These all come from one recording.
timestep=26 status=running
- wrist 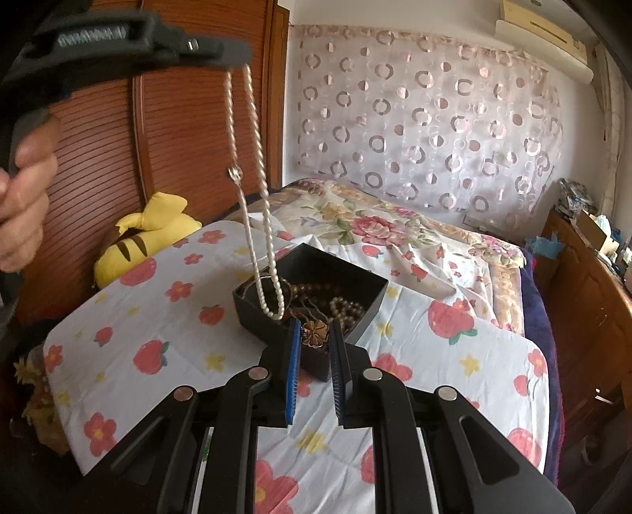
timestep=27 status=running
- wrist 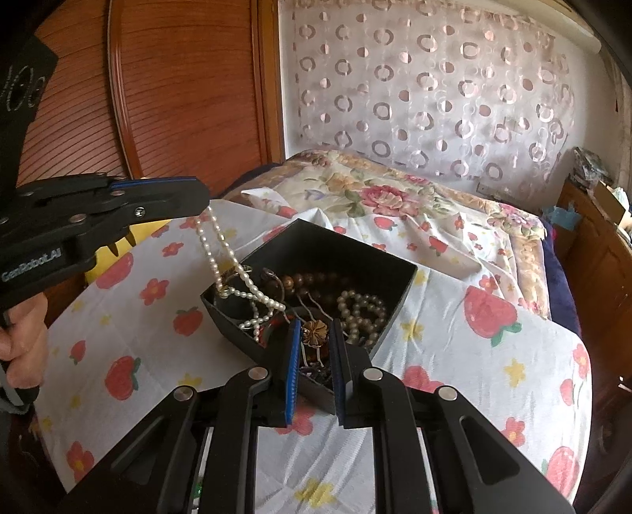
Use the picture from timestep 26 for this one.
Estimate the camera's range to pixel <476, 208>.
1.62 m

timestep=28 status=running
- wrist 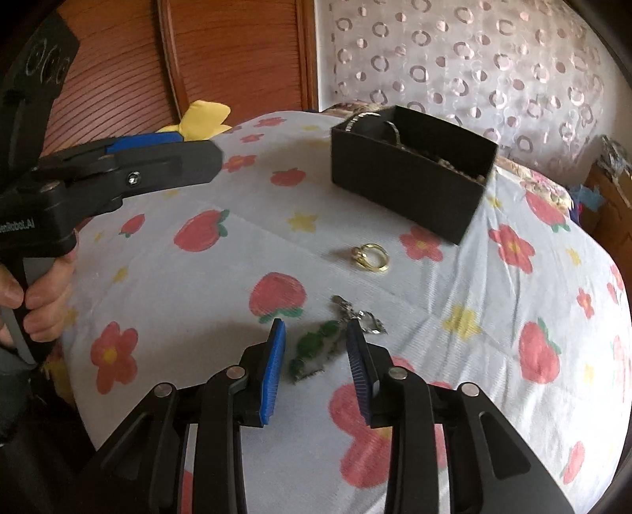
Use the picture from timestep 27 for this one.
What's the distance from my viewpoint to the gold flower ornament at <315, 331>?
0.13 m

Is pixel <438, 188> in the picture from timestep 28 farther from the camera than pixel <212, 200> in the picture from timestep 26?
nope

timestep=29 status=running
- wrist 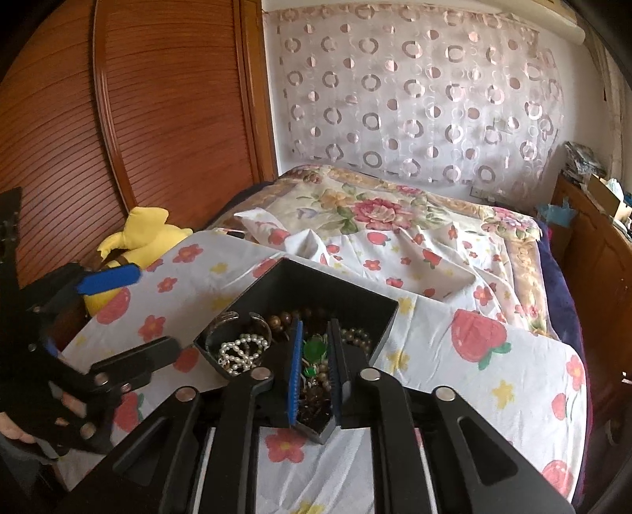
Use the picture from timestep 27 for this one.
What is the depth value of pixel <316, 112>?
1.78 m

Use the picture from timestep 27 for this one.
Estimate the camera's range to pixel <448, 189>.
1.04 m

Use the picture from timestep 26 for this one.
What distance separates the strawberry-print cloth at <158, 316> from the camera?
0.28 m

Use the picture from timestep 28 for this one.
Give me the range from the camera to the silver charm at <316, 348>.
0.12 m

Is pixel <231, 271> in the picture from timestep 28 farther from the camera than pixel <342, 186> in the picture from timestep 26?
nope

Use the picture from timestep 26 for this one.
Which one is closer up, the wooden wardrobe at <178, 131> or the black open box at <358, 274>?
the black open box

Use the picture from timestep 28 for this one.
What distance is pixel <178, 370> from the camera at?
0.12 m

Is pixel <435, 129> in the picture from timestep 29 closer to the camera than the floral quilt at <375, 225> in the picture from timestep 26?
nope

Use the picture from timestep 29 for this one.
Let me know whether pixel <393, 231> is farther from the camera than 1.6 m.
nope

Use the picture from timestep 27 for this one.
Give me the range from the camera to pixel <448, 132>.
1.39 m

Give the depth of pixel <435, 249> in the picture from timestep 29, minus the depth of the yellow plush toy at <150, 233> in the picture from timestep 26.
0.13 m

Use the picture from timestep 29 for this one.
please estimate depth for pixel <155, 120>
0.61 m

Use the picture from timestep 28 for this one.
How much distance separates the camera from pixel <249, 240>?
0.18 m

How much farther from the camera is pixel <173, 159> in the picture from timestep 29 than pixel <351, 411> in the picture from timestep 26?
0.68 m

